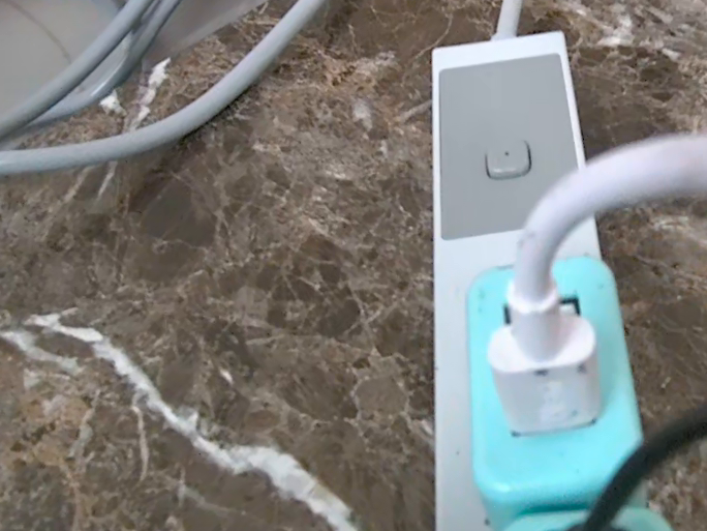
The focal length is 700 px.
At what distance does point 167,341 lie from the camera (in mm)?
236

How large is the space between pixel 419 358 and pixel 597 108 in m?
0.109

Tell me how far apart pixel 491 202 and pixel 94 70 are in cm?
24.0

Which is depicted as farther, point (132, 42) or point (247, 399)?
point (132, 42)

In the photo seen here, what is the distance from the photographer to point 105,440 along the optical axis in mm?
222

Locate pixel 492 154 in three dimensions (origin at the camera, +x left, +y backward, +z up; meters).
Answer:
(-0.039, -0.194, 0.029)

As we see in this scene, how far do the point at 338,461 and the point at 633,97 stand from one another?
153 millimetres

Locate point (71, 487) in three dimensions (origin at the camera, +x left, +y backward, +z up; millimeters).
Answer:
(70, -217, -56)

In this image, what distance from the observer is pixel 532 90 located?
0.206m

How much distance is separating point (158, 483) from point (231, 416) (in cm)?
2.3

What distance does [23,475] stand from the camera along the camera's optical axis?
8.84 inches

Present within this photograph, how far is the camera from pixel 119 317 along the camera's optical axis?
9.79 inches

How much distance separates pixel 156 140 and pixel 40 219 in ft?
0.147

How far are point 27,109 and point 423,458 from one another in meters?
0.239

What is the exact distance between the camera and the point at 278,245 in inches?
9.69

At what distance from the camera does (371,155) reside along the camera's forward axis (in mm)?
259

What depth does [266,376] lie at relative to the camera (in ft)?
0.713

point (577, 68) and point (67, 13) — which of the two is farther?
point (67, 13)

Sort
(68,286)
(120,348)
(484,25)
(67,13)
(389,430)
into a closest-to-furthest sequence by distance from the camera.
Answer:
(389,430), (120,348), (68,286), (484,25), (67,13)

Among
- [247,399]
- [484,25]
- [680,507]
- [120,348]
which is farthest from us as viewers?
[484,25]

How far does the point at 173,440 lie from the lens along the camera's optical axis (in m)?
0.215

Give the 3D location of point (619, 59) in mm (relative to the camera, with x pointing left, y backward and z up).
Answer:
(-99, -252, 74)

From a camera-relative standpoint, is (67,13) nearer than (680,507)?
No
